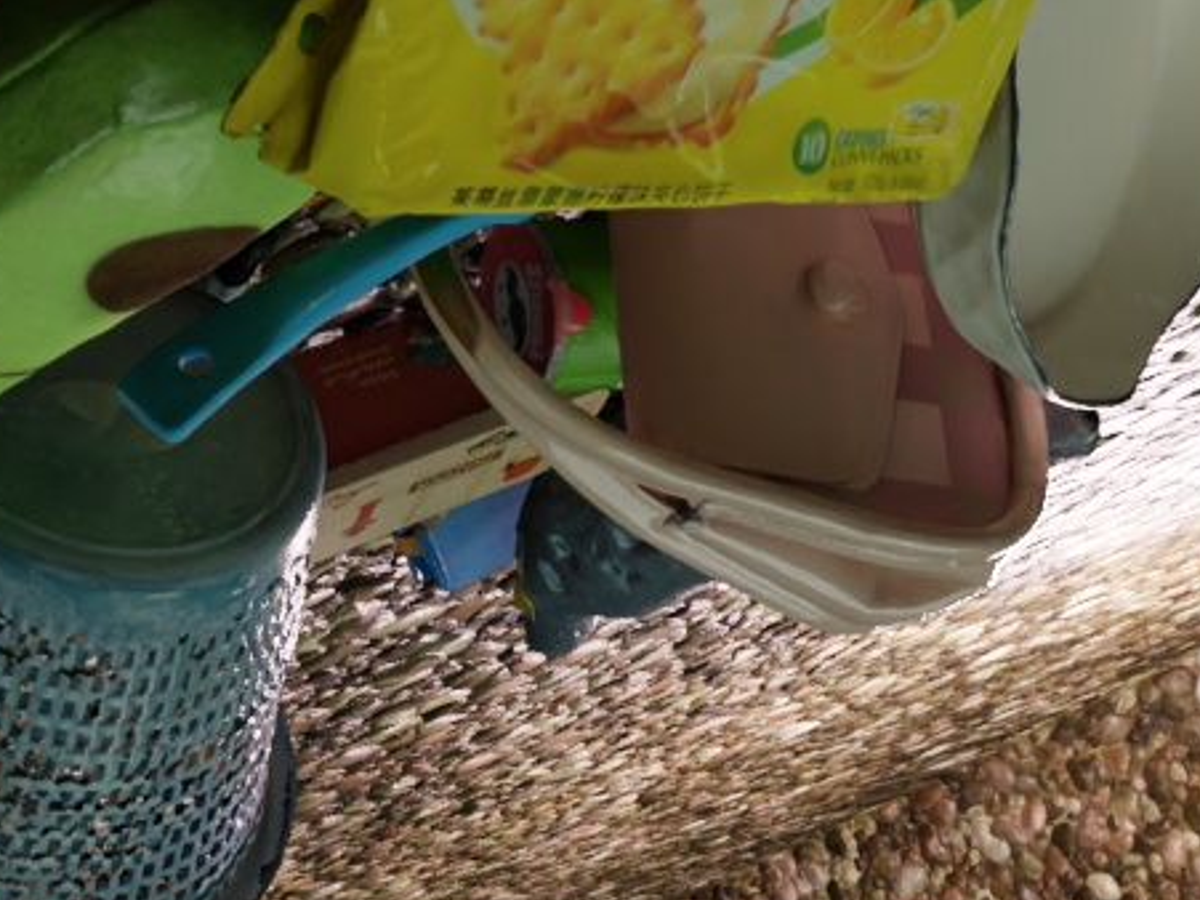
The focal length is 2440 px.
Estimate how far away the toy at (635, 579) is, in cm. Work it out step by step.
Edges: (523, 634), (1100, 416)
Actual size ~ 27.0 cm
Apparent size = sqrt((1100 - 523)**2 + (634 - 416)**2) = 617 px
Depth = focal length * actual size / apparent size = 2440 * 27.0 / 617 = 106.8 cm
